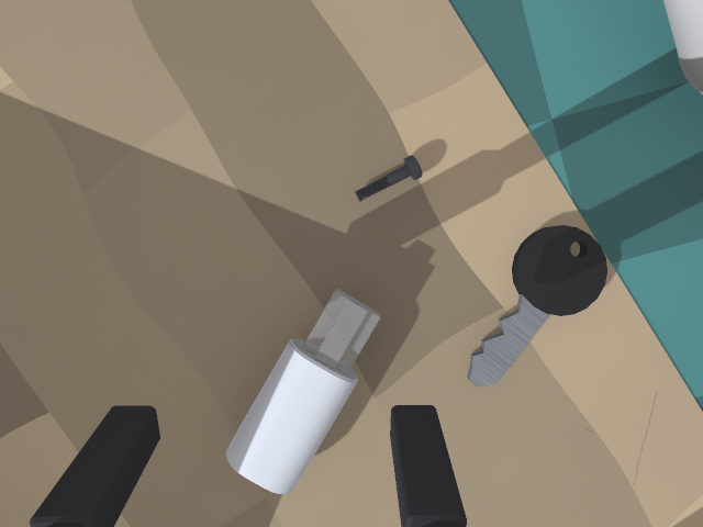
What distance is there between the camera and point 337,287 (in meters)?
0.117

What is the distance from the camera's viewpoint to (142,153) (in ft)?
0.381

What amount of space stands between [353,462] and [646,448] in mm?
72

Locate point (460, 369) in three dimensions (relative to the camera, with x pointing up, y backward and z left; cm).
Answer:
(-2.6, -11.8, -2.7)

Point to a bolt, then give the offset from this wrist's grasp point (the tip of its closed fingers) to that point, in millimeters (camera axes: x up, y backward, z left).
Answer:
(392, 178), offset (48, -25, -23)

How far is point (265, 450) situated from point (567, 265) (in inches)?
3.17

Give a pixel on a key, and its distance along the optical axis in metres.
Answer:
[542,294], 0.114 metres

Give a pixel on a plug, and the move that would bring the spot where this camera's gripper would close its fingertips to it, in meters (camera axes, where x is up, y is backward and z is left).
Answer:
(302, 397), offset (0.000, -0.016, -0.003)

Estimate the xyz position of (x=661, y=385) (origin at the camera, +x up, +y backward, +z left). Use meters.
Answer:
(-0.030, -0.118, -0.076)

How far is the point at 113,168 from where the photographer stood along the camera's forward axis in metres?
0.116

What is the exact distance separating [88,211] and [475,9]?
0.105m

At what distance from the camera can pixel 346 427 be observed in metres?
0.118

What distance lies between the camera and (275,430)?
0.104 metres

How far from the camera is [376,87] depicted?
0.379 ft

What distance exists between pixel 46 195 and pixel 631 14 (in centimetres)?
14.7

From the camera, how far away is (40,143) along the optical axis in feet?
0.380

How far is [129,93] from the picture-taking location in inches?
4.55
